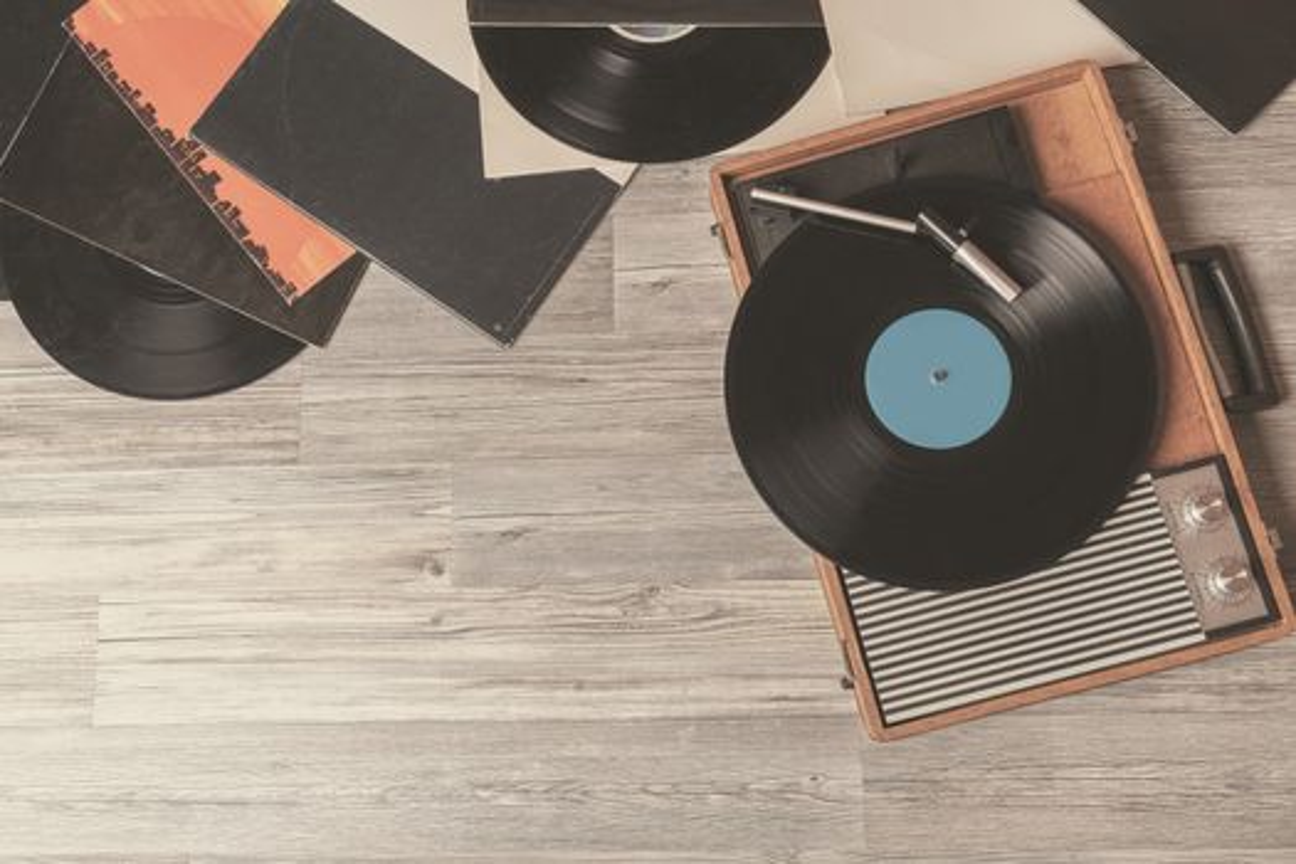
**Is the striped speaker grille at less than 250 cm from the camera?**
Yes.

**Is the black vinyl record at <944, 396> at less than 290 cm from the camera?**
Yes.

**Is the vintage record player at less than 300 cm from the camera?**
Yes.

